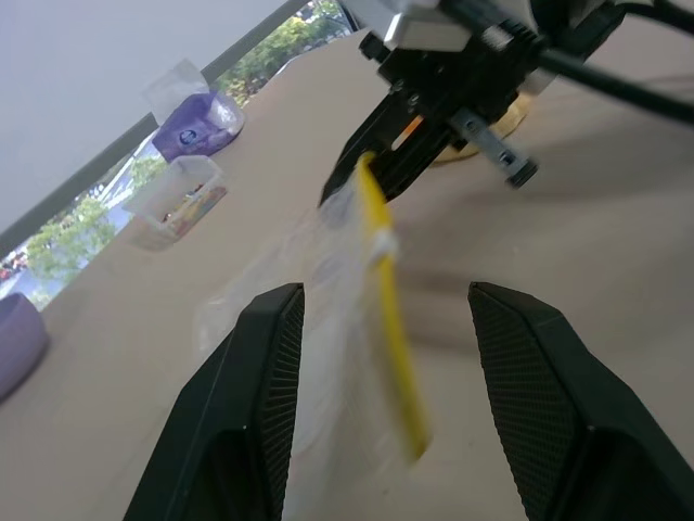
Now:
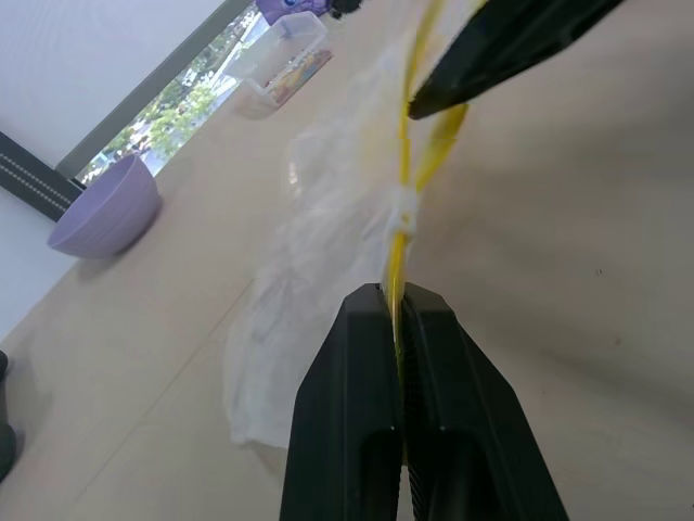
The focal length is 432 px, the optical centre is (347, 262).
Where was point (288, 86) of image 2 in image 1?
[187, 219]
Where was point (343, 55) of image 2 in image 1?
[238, 192]
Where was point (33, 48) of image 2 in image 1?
out of view
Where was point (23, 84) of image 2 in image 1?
out of view
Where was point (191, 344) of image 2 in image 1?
[94, 508]
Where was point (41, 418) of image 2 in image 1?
out of view
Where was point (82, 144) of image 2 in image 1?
out of view
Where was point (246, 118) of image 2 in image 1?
[144, 248]
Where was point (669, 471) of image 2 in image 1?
out of view
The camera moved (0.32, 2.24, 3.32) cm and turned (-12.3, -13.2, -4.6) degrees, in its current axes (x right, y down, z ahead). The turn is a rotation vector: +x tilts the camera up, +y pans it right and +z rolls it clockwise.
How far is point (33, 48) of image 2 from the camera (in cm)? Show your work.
Match in image 1: out of view, so can't triangulate
Estimated depth ≈ 63.1 cm
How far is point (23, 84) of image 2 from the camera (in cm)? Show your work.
Match in image 1: out of view, so can't triangulate
Estimated depth ≈ 63.7 cm
